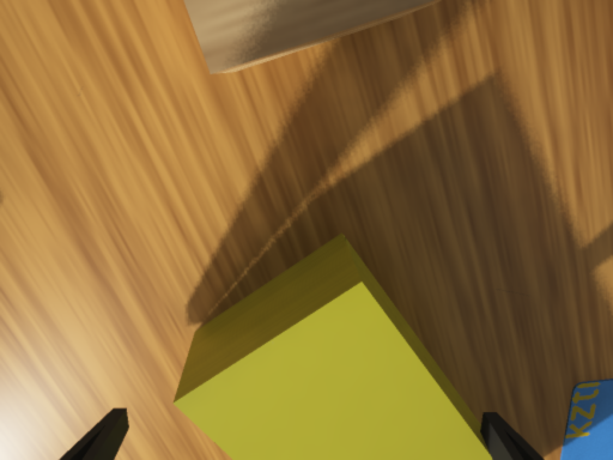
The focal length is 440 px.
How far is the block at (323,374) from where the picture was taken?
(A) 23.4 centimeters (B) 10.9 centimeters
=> B
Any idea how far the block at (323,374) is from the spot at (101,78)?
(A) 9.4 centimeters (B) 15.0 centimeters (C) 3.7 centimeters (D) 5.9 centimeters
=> A
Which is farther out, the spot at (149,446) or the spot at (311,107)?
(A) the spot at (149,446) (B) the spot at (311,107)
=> A
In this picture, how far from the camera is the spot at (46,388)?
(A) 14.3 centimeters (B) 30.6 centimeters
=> A
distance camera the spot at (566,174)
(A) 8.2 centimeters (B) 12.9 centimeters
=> B
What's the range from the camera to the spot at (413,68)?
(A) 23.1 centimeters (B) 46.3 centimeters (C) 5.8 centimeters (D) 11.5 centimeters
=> D
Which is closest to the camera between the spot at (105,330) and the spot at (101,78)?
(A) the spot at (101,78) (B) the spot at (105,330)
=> A
